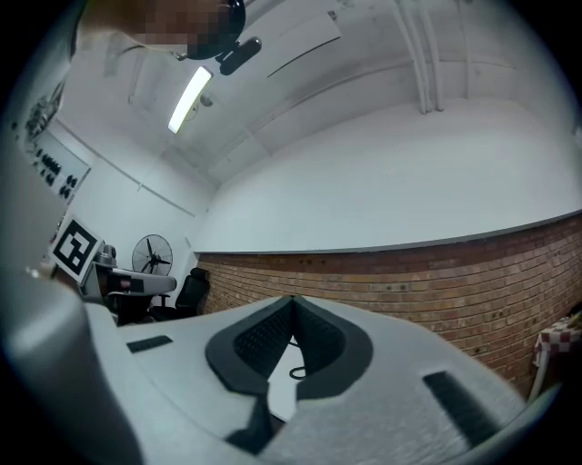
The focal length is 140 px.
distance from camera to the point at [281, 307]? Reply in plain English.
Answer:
That's 8.9cm.
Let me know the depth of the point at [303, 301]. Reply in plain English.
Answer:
9.6cm, roughly.
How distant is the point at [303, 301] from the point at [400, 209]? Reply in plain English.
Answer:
Somewhere around 89.8cm.
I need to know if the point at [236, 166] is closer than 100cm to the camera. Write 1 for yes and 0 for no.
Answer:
0
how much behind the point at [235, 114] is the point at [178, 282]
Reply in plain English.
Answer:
44.6cm.
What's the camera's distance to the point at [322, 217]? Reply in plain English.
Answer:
100.6cm or so.
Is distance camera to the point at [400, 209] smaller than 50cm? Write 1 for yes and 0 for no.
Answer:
0
